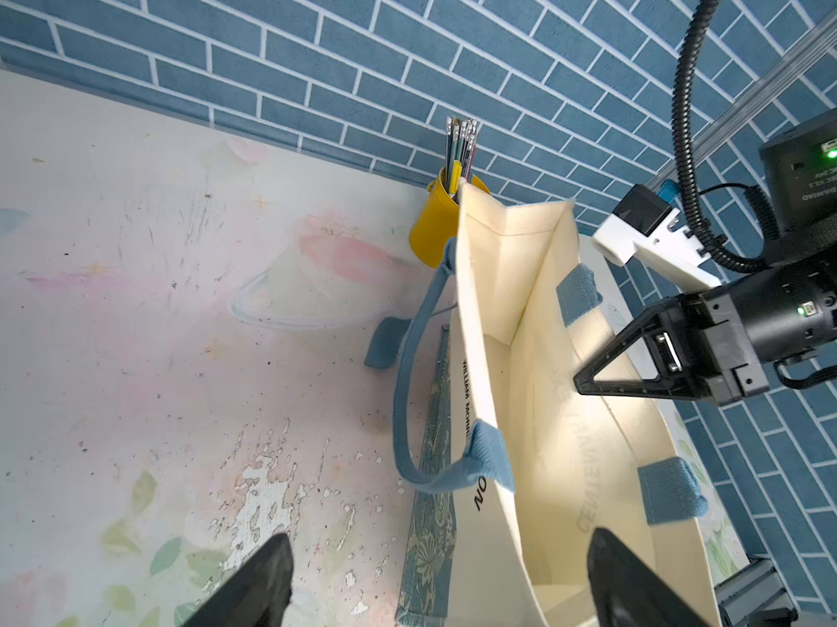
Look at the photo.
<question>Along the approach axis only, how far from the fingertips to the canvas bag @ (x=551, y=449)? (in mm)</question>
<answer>Roughly 172 mm.</answer>
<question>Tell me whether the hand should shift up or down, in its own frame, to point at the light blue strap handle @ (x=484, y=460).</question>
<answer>Down.</answer>
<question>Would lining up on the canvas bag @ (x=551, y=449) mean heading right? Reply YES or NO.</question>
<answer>YES.</answer>
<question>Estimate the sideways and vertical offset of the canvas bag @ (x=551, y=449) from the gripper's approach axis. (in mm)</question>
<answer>Right 98 mm; down 136 mm.</answer>
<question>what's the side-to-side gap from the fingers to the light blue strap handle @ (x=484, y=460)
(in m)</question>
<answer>Right 0.020 m.</answer>
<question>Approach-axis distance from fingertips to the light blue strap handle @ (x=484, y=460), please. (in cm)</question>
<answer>Roughly 5.6 cm.</answer>
